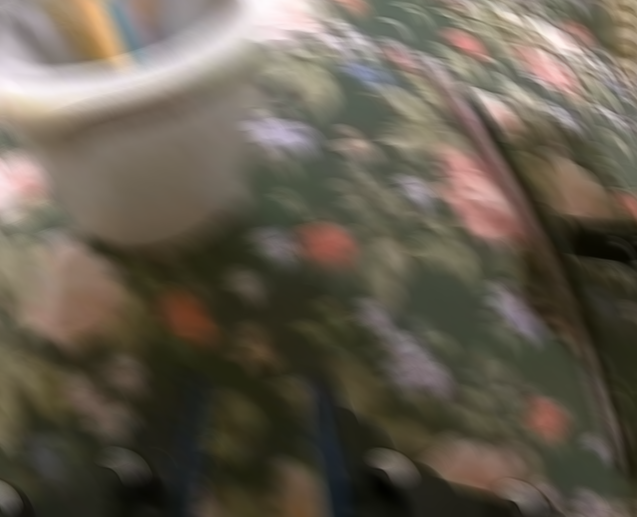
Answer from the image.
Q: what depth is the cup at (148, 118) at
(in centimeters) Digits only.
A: 9.8
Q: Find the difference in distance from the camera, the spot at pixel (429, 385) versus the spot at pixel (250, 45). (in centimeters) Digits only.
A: 6.2
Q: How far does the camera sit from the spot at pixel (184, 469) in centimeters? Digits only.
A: 7.4
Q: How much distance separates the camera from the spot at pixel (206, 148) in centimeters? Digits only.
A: 12.7
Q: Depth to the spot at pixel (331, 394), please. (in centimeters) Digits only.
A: 10.4
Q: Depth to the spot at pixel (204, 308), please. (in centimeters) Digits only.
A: 15.8
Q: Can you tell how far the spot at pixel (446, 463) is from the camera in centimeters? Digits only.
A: 14.9
